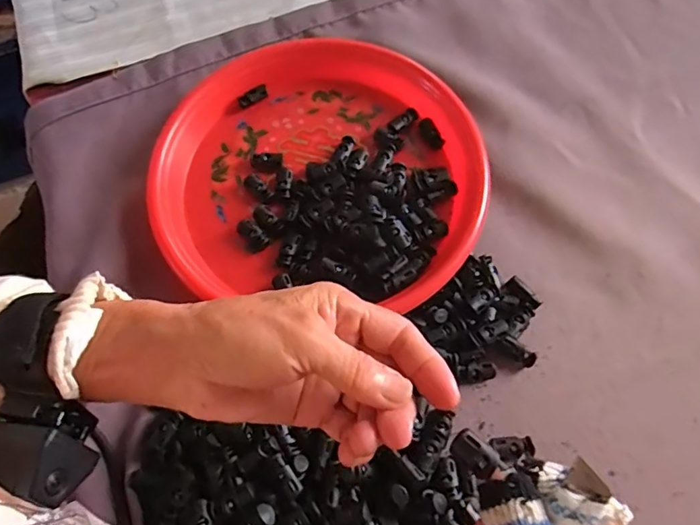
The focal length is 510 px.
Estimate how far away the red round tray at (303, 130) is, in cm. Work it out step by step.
Edges: (146, 176), (491, 176)
Physical span ≈ 27.7 cm
Apparent span = 491 - 146 = 345 px
Distance = focal length * physical span / apparent span = 510 * 27.7 / 345 = 40.9 cm
